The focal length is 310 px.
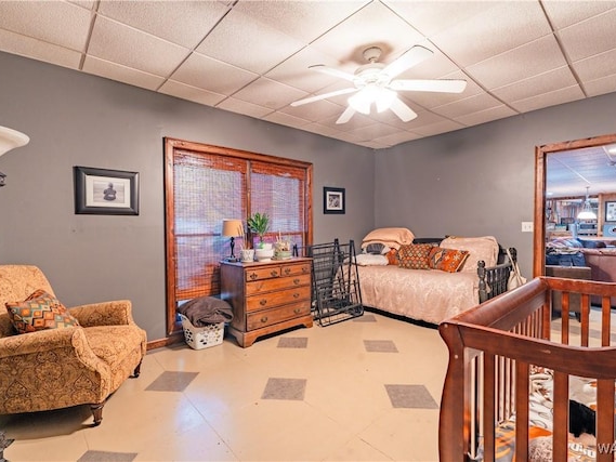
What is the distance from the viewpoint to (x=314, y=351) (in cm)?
291

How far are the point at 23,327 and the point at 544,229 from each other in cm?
489

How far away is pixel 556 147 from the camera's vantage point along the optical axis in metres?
3.54

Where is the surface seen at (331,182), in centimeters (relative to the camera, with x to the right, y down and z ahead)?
(35, -73, 466)

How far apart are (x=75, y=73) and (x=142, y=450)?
113 inches

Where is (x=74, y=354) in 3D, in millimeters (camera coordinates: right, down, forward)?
(-1321, 696, 1717)

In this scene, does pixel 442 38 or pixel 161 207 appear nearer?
pixel 442 38

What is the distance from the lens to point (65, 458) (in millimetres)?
1576

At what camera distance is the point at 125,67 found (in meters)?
2.51

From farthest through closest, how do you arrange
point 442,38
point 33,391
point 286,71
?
point 286,71
point 442,38
point 33,391

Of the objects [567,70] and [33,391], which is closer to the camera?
[33,391]

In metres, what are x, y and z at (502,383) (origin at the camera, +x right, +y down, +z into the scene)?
(0.80, 0.63, 1.29)

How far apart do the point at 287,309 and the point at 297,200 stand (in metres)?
1.57

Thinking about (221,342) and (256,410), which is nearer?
(256,410)

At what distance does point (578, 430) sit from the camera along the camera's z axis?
43.2 inches

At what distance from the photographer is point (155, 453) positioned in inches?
63.2

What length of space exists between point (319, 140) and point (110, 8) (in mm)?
2995

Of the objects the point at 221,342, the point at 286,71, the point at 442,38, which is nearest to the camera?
the point at 442,38

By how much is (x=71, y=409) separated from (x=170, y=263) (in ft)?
4.55

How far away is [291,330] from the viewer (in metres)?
3.49

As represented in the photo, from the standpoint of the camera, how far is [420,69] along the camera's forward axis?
103 inches

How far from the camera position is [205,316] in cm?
290

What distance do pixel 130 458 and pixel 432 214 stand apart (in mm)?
4436
